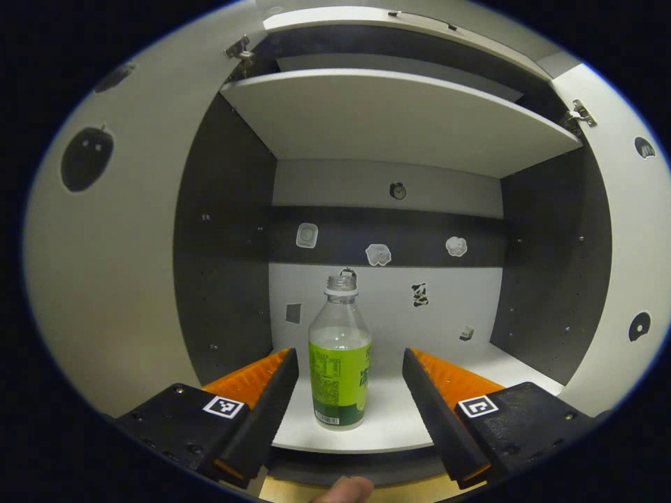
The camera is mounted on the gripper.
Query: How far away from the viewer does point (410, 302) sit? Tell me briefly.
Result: The camera sees point (410, 302) at a depth of 37.8 centimeters.
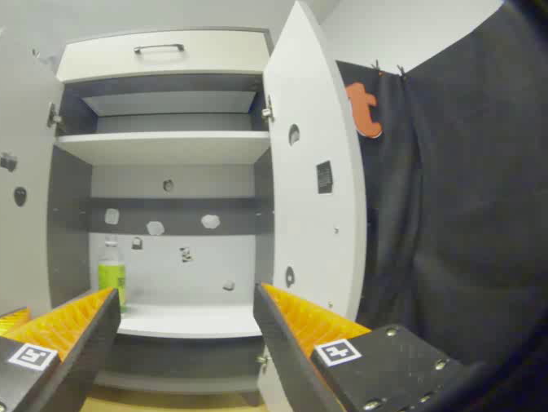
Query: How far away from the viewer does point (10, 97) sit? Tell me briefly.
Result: The camera sees point (10, 97) at a depth of 20.2 centimeters.
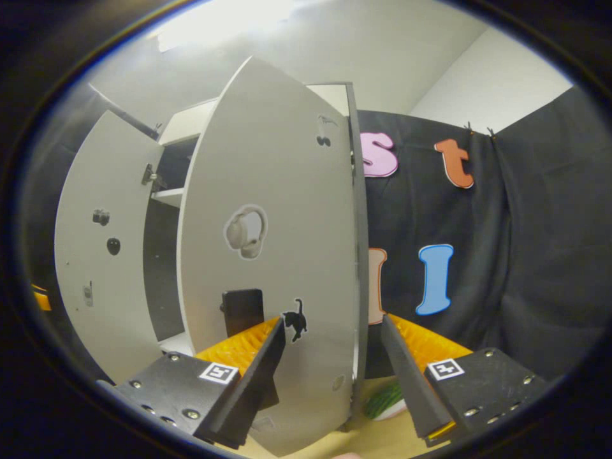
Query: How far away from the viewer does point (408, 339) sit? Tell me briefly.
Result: The camera sees point (408, 339) at a depth of 8.9 centimeters.
